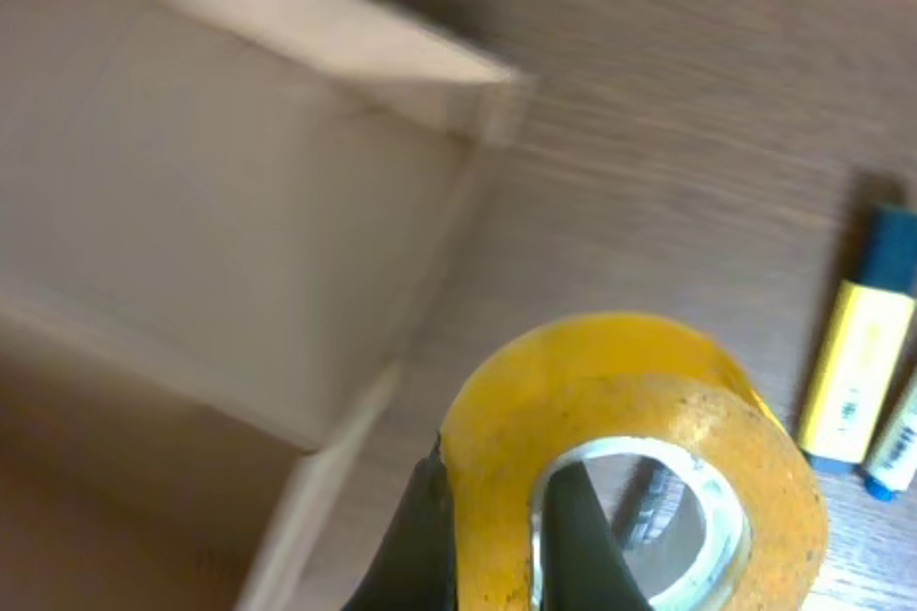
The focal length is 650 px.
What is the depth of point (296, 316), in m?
0.216
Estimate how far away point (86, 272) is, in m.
0.202
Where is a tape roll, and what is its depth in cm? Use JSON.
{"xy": [614, 375], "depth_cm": 8.5}
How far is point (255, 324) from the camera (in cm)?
21.0
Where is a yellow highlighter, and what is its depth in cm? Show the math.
Location: (874, 310)
Opposite edges: (828, 328), (897, 351)
Apparent span = sqrt((897 - 828)^2 + (351 - 328)^2) = 73 px
True span: about 2.9 cm
Distance from the camera = focal length * true span / apparent span = 650 * 2.9 / 73 = 25.8 cm
